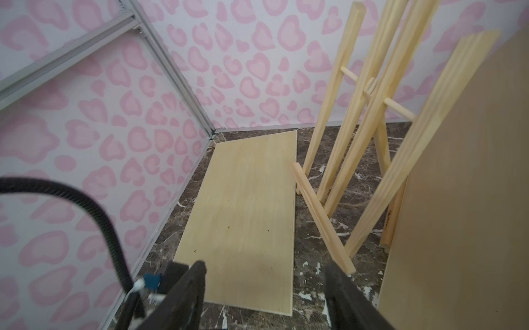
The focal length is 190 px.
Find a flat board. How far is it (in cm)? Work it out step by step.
Location: (246, 211)
Edges: (232, 306), (236, 139)
Size in the image = √((236 - 232)² + (306 - 139)²) = 167 px
True size ≈ 45.1 cm
Distance from the camera = focal length × true size / size in the image = 190 × 45.1 / 167 = 51.3 cm
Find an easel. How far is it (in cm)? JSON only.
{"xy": [352, 114], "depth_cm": 24.3}
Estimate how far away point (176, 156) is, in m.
0.669
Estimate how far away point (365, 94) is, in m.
0.217
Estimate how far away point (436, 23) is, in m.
0.370
